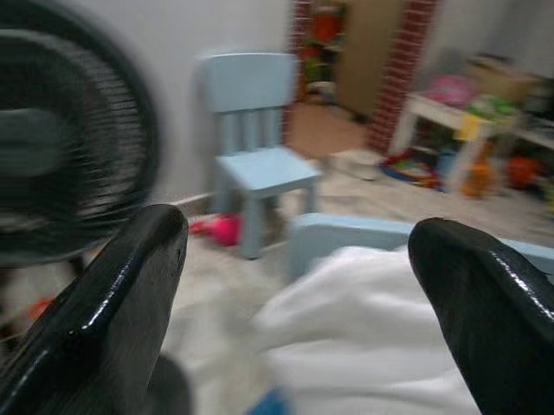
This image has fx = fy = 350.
camera range to the spot at pixel (15, 106) - 316 mm
straight-line distance the spot at pixel (234, 378) to the spot at pixel (106, 56) - 807 mm
the spot at pixel (54, 220) z-depth - 362 mm
distance from camera to the spot at pixel (234, 378) - 890 mm
